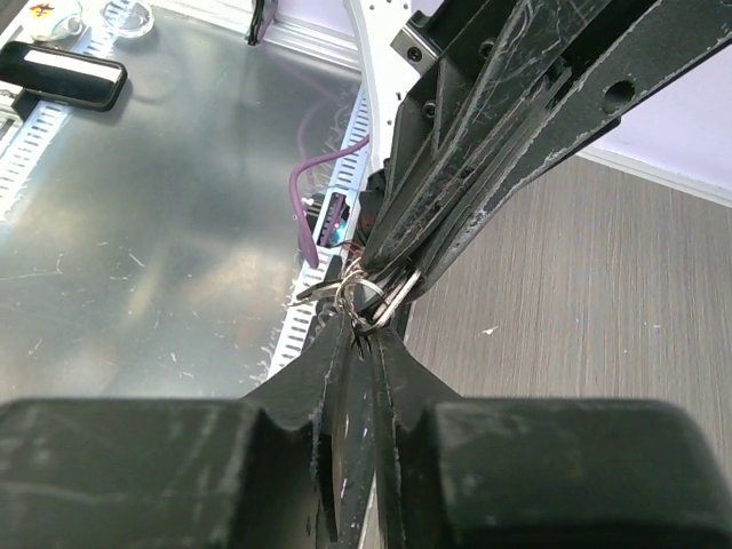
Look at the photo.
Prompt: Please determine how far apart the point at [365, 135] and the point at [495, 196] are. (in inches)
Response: 20.6 in.

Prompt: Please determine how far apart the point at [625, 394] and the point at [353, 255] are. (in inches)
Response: 14.9 in.

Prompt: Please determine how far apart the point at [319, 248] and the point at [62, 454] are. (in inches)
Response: 20.4 in.

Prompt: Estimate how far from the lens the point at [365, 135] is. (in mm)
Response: 617 mm.

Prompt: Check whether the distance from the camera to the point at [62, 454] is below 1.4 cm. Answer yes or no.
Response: No.

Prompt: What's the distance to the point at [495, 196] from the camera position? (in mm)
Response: 125 mm.

